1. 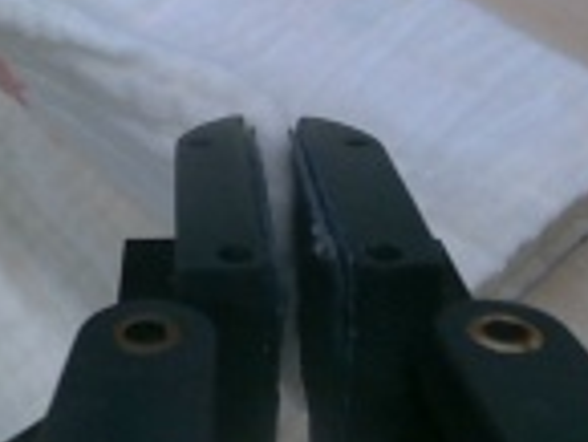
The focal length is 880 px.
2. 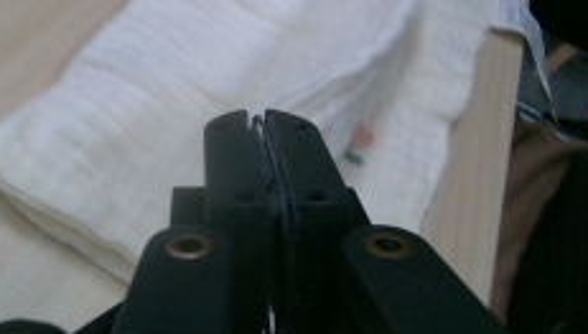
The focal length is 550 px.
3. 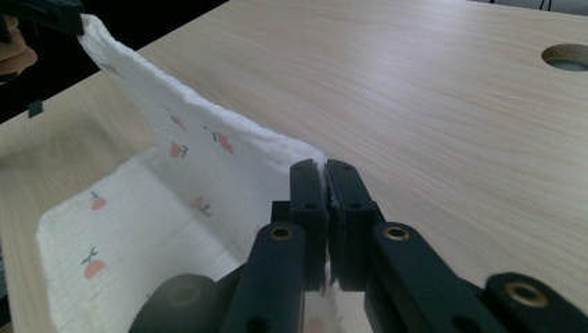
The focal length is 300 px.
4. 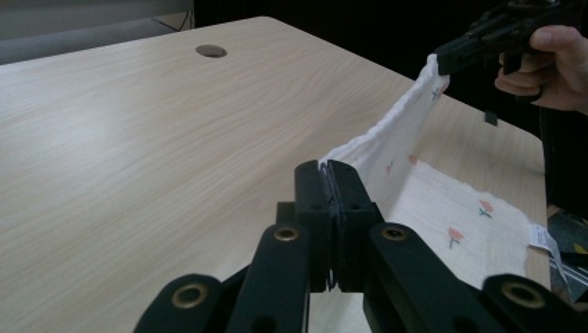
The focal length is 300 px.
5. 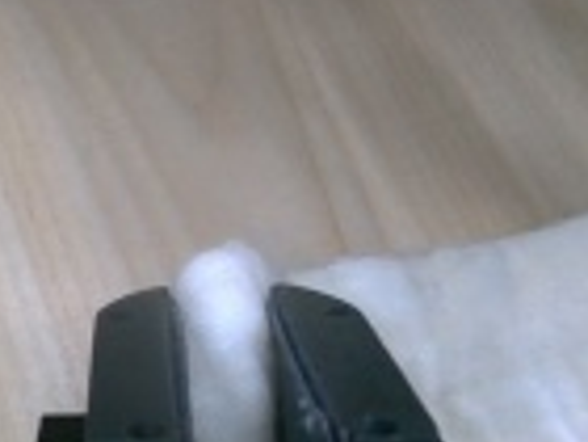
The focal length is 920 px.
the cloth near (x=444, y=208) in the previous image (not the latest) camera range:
32 cm
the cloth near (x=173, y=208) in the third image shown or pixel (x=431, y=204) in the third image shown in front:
pixel (x=431, y=204) in the third image shown
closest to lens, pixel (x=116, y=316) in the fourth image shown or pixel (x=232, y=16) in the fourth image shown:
pixel (x=116, y=316) in the fourth image shown
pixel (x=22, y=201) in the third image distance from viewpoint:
32 cm
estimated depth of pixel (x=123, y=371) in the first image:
7 cm
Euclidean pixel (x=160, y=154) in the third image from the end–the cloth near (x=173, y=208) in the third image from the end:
8 cm
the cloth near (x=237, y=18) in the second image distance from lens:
23 cm
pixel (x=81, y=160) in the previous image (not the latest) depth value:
27 cm
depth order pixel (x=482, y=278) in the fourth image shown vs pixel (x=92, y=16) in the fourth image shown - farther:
pixel (x=92, y=16) in the fourth image shown
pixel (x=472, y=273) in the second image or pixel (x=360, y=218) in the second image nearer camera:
pixel (x=360, y=218) in the second image
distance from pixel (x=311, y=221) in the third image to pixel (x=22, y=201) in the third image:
39 cm
